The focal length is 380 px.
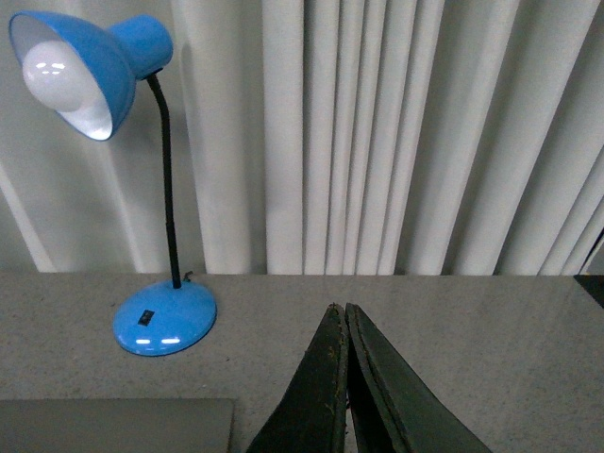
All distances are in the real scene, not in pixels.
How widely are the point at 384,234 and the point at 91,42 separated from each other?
441 millimetres

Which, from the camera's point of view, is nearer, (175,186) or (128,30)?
(128,30)

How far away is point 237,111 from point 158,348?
319 millimetres

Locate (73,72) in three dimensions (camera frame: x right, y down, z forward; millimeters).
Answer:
(-196, -136, 317)

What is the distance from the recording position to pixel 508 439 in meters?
0.395

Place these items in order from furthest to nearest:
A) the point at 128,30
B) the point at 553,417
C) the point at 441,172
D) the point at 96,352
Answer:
the point at 441,172
the point at 96,352
the point at 553,417
the point at 128,30

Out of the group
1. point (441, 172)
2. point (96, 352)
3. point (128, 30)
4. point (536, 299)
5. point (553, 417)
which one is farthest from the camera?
point (536, 299)

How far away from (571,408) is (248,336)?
396 millimetres

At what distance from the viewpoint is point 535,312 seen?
1.843 feet

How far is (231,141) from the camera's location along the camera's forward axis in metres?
0.500

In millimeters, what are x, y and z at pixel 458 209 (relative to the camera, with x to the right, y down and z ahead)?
(237, -32, 570)

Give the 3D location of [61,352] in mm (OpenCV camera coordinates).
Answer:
(-309, 156, 478)

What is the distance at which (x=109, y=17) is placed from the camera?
1.402 feet

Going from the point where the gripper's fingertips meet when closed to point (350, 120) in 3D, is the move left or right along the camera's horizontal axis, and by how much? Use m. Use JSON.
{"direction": "right", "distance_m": 0.053}

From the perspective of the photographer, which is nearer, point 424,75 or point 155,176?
point 424,75

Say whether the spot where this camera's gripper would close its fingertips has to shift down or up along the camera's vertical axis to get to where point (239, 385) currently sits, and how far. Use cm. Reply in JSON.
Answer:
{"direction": "down", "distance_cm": 16.0}

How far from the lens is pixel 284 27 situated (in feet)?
1.344

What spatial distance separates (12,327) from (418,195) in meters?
0.612

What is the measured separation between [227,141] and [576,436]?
52.9 cm

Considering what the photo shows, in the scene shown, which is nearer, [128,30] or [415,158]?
[128,30]

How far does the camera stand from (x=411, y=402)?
0.212 ft

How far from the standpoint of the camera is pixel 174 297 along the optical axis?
529 millimetres

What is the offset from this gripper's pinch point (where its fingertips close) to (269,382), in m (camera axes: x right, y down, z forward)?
(-0.047, 0.159, 0.347)

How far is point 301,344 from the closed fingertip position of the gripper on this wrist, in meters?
0.418

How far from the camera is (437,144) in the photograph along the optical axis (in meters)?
0.527

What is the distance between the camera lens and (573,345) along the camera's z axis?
508 mm

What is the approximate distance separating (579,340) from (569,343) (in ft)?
0.059
